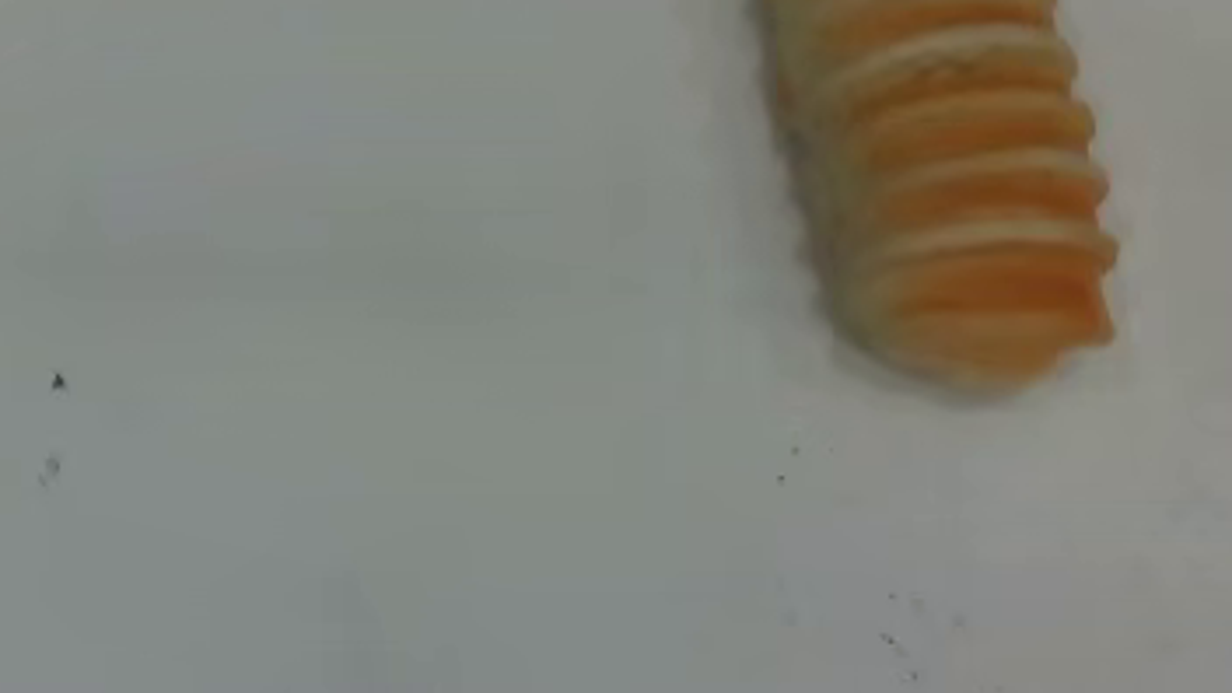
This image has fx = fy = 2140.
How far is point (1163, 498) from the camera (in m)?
0.480
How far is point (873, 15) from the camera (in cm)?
48.3
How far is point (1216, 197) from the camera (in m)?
0.507
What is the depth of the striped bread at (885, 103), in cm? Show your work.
Physical size ≈ 6.7 cm
Edge pixels: (777, 132), (1071, 54)
Size in the image = √((1071 − 777)² + (132 − 54)²) = 304 px
Depth = focal length × physical size / size in the image = 2140 × 6.7 / 304 = 47.2 cm
